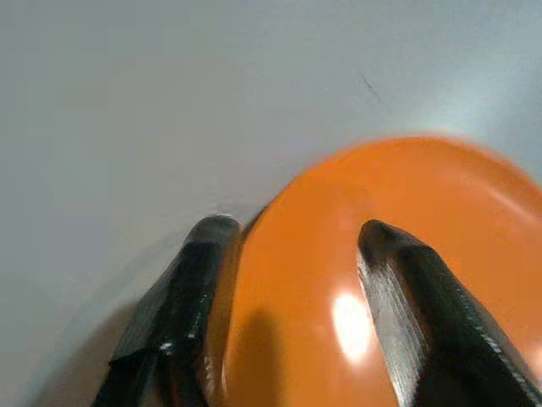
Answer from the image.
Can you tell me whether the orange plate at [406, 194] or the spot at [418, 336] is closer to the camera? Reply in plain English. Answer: Measured from the camera, the closer of the orange plate at [406, 194] and the spot at [418, 336] is the spot at [418, 336].
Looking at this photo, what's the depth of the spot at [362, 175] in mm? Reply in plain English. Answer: The camera's distance to the spot at [362, 175] comes out to 170mm.
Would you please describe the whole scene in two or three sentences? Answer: A smooth, glossy orange object with a rounded edge, which looks like a plate or shallow dish, rests on a plain pale grey surface. Two dark gripper fingers reach in from the bottom of the view. Light reflects off both the orange object and the surface.
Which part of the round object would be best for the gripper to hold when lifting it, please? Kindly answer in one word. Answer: Edge
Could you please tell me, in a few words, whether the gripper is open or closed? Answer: It is open.
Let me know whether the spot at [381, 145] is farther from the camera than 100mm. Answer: Yes.
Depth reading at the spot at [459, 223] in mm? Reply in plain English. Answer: From the look of it, the spot at [459, 223] is 184mm from the camera.
